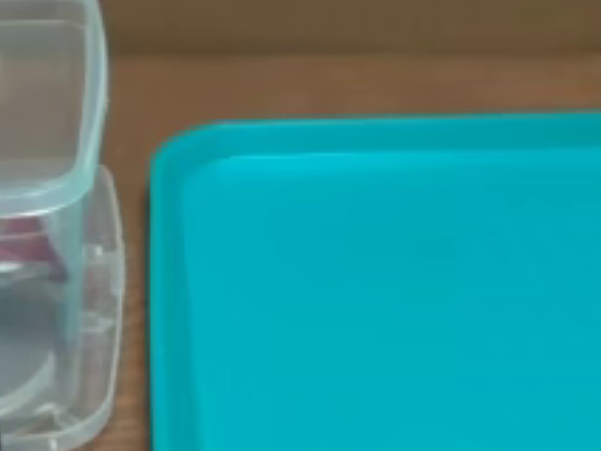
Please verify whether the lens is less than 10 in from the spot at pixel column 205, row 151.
no
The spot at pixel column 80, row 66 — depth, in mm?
414
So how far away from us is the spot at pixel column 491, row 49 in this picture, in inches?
25.3
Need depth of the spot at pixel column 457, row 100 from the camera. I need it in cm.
57.5
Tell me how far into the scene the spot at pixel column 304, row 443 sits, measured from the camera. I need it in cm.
32.8
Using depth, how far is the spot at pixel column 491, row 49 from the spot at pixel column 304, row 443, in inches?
15.6
